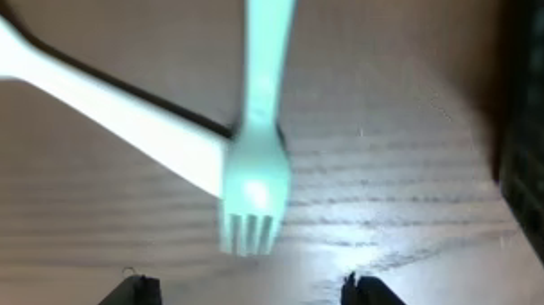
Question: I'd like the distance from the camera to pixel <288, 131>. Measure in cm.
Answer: 22.2

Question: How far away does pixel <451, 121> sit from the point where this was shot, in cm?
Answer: 22.4

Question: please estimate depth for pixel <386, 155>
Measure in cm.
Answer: 22.8

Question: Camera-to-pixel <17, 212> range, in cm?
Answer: 22.8

